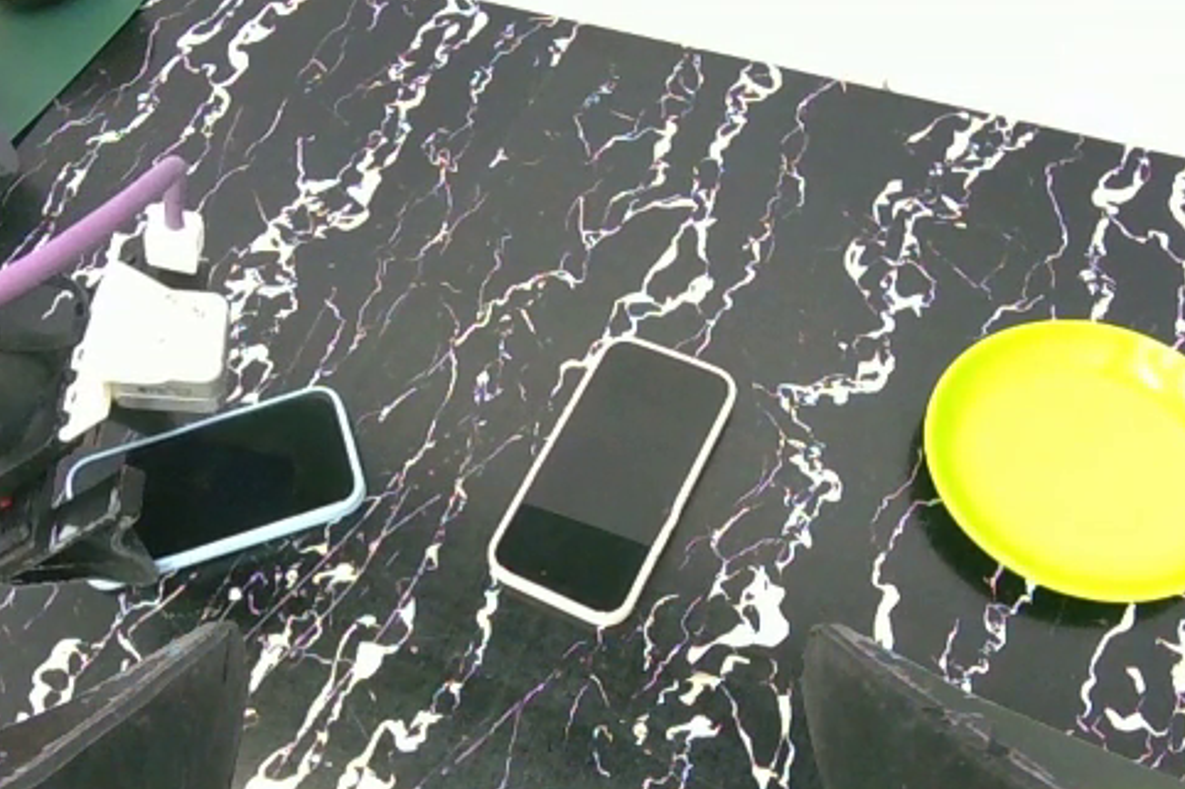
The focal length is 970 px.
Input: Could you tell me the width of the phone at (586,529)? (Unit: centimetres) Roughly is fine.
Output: 8
